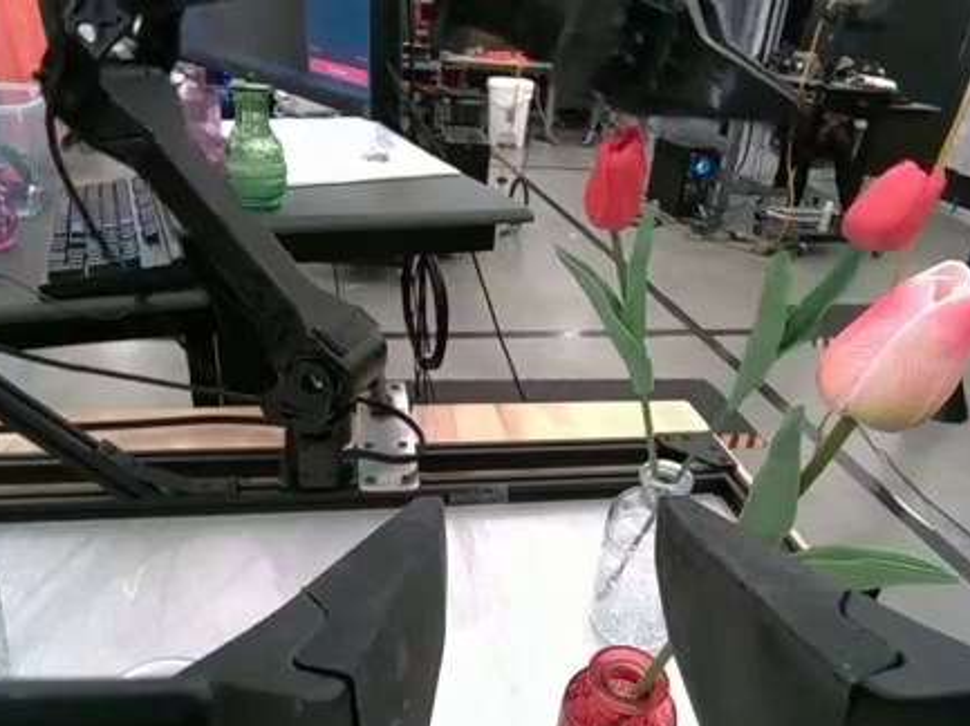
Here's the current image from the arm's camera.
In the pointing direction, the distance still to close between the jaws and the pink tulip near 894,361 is 8.0cm.
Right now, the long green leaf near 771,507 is 14.5cm from the gripper tips.
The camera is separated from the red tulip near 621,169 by 36.0cm.
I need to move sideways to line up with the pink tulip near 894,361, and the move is 9.4cm to the right.
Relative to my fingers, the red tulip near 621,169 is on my right.
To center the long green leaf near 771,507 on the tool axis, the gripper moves 8.0cm to the right and 5.4cm down.
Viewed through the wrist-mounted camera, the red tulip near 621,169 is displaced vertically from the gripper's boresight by 4.1cm up.
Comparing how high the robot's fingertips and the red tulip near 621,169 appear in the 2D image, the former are lower.
